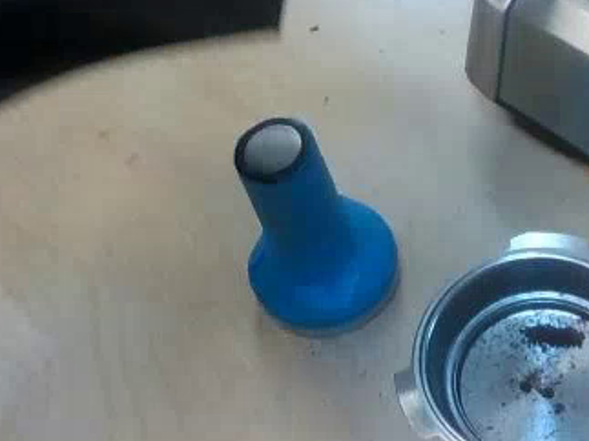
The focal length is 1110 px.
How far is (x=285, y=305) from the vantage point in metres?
0.365

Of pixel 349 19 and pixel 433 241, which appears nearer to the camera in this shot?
pixel 433 241

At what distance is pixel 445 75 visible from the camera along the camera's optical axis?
42.2 cm

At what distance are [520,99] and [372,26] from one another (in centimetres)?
9.0

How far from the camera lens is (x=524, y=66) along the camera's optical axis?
1.207 ft

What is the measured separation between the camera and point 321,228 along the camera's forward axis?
1.125 feet

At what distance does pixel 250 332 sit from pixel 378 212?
62 mm

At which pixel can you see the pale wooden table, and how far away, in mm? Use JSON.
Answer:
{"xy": [70, 352], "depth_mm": 393}

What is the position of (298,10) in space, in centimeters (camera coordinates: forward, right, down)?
(46.5, 0.1, -8.7)

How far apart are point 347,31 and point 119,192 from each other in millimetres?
111

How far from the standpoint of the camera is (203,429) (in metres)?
0.361

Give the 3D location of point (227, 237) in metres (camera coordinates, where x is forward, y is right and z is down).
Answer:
(0.405, -0.025, 0.006)

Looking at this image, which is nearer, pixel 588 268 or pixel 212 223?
pixel 588 268

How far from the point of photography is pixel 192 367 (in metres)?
0.376

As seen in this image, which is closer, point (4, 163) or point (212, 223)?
point (212, 223)

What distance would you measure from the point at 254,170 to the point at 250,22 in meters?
0.087

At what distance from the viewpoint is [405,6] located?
1.473 ft

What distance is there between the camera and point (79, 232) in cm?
42.6
